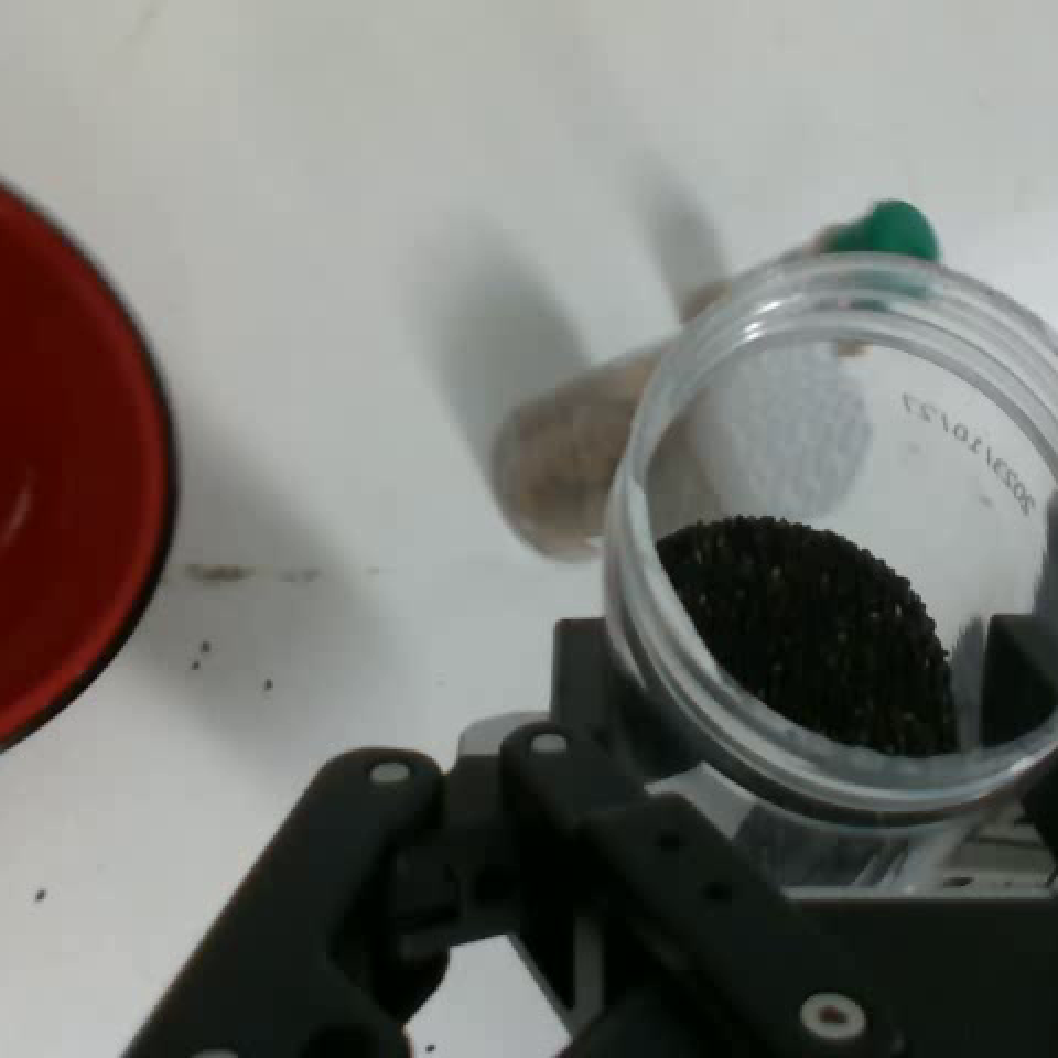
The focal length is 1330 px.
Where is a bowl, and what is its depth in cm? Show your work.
Position in the image: (29, 441)
Edges: (29, 206), (29, 730)
Apparent size = 730 - 206 = 524 px
Real size ≈ 12.7 cm
Distance = focal length · real size / apparent size = 1330 · 12.7 / 524 = 32.2 cm
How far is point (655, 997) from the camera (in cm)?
10.5
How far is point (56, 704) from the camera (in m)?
0.31
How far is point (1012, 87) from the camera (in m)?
0.68
